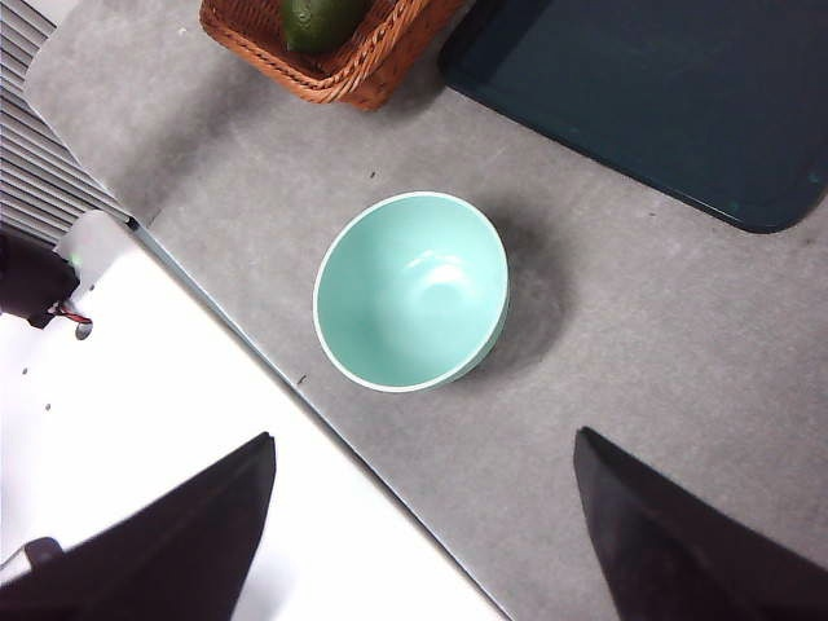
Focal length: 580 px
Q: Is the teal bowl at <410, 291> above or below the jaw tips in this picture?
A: Above.
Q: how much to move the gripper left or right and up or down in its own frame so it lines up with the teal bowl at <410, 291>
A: 9 millimeters left, 56 millimeters down.
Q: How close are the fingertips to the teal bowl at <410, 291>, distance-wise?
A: 264 millimeters.
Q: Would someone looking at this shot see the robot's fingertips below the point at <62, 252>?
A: Yes.
